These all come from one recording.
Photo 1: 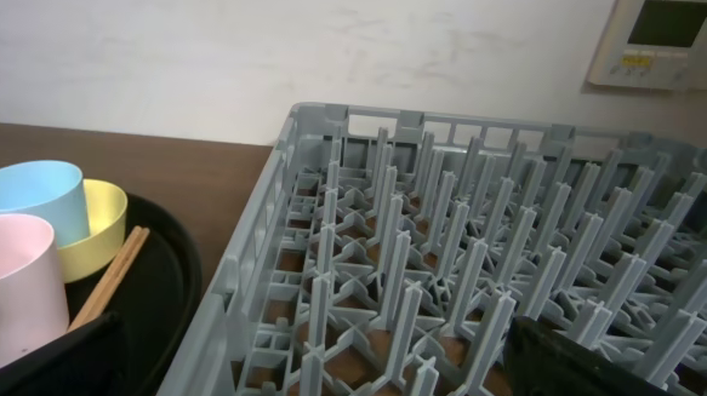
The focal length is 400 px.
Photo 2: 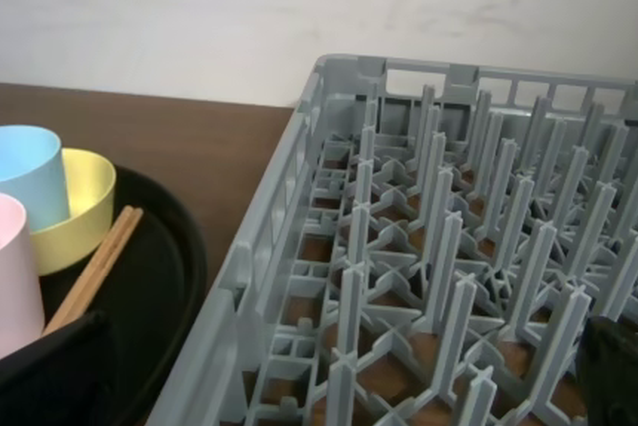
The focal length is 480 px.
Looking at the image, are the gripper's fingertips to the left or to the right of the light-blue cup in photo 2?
right
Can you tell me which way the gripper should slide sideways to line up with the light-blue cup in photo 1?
left
